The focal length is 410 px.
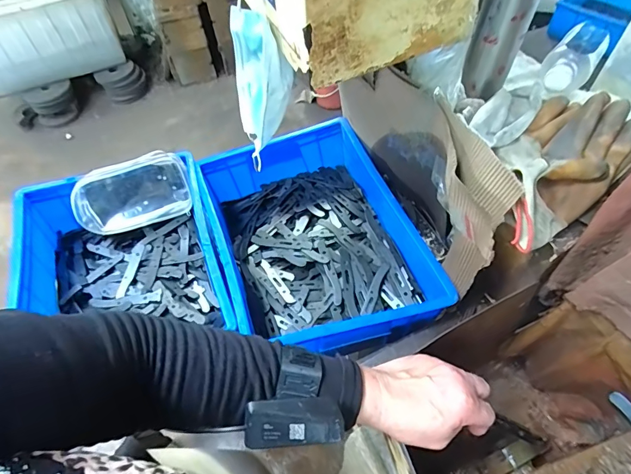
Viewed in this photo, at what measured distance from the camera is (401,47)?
1.376 ft

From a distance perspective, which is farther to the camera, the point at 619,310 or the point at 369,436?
the point at 369,436

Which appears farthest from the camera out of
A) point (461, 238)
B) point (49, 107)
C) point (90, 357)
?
point (49, 107)

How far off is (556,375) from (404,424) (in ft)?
0.911

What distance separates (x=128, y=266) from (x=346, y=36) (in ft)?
1.776

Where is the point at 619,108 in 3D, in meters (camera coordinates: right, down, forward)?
(0.340, -0.143, 0.455)

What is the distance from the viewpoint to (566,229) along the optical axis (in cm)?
46.0

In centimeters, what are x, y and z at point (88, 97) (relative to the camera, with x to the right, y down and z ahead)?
(-107.0, -65.9, 191.9)

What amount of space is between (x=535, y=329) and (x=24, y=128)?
226.6cm

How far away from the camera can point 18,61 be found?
1.721 metres

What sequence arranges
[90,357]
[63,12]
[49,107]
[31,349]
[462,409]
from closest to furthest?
1. [31,349]
2. [90,357]
3. [462,409]
4. [63,12]
5. [49,107]

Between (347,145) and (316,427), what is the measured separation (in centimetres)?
59.4

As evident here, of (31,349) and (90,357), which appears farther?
(90,357)

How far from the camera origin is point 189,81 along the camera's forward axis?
2044 mm

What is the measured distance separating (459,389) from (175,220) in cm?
58.1

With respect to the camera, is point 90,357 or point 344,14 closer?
point 90,357

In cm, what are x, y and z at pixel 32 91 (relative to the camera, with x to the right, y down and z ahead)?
(-126.8, -65.3, 182.2)

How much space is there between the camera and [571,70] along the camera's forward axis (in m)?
0.533

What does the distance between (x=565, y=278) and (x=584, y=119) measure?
0.607 feet

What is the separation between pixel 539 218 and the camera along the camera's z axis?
1.463 ft

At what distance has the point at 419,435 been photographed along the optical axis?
355 millimetres

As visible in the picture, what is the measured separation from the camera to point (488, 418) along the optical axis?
375 mm

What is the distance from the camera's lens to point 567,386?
515 mm
